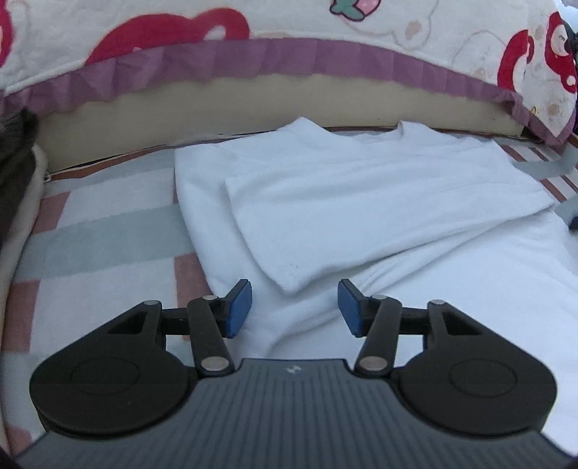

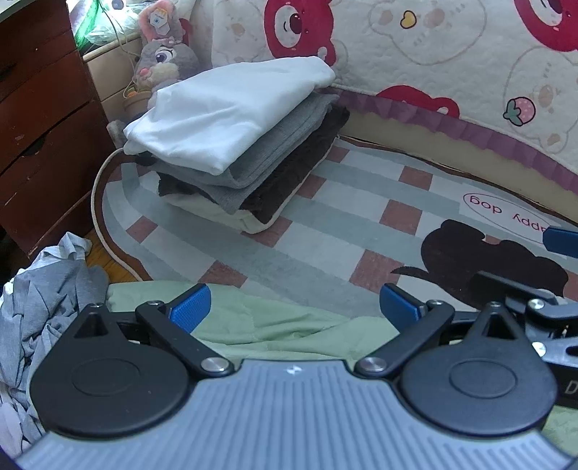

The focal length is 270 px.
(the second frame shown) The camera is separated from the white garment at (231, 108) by 318 millimeters.
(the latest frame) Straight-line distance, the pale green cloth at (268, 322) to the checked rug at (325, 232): 194 millimeters.
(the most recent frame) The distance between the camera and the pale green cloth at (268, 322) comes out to 338 millimeters.
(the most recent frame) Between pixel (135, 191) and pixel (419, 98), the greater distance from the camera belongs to pixel (135, 191).
